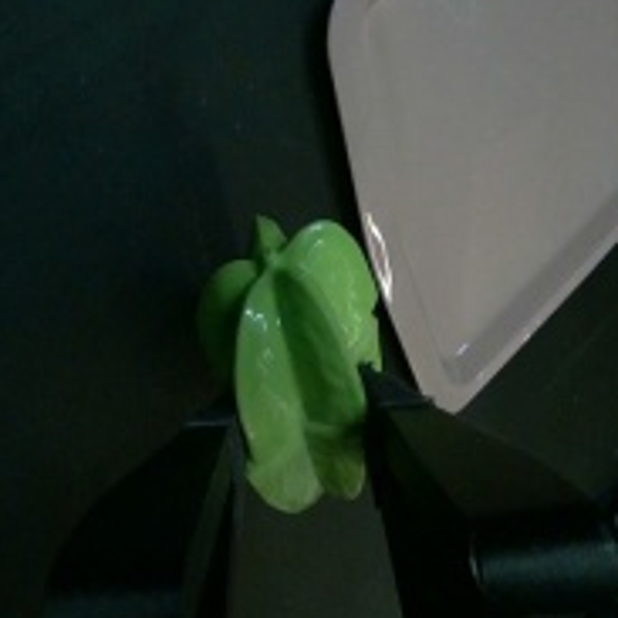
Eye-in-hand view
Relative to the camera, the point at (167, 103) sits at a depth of sixteen centimetres.
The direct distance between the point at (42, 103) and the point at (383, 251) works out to twelve centimetres.
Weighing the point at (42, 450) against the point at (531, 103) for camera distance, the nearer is the point at (42, 450).
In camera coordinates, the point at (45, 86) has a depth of fourteen centimetres.
